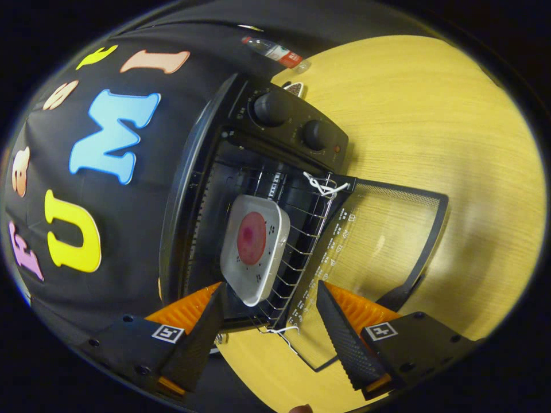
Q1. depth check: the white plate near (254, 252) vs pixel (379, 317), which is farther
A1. white plate near (254, 252)

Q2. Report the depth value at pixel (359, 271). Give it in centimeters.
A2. 18.7

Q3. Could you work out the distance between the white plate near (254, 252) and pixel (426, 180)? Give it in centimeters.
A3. 22.2

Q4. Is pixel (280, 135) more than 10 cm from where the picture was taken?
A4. yes

